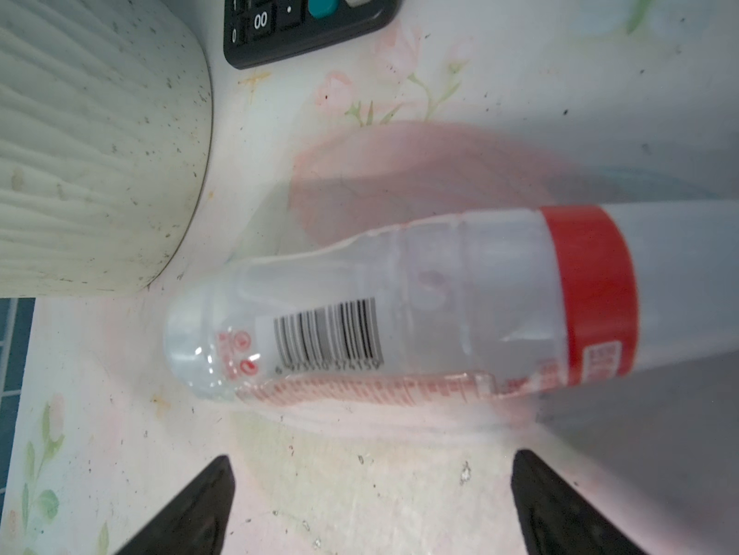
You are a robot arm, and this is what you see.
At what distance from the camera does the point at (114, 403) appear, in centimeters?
26cm

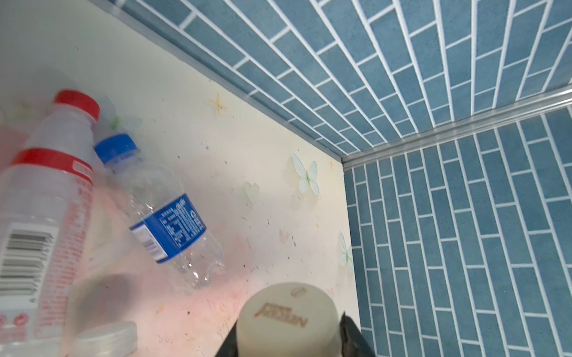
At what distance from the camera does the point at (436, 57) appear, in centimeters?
40cm

